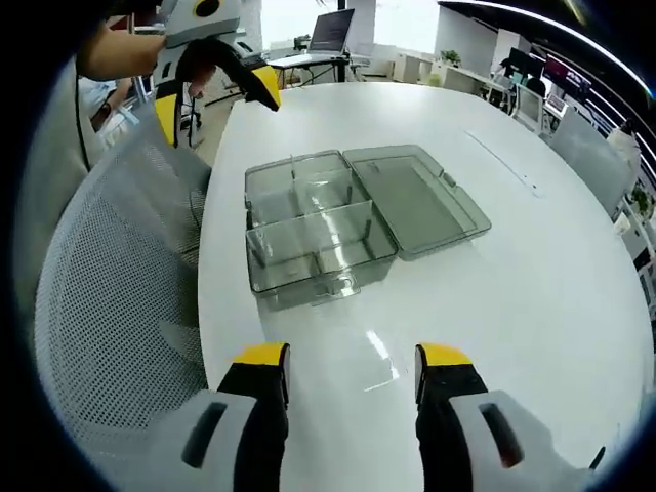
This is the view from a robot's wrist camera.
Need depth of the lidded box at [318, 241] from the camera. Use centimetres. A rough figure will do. 21 centimetres
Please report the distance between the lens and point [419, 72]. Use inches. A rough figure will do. 128 inches
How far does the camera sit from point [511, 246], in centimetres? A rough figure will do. 23 centimetres
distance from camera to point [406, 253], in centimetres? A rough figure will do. 17 centimetres
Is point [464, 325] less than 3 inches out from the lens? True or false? false
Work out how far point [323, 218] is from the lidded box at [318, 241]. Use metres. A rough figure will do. 0.03 metres
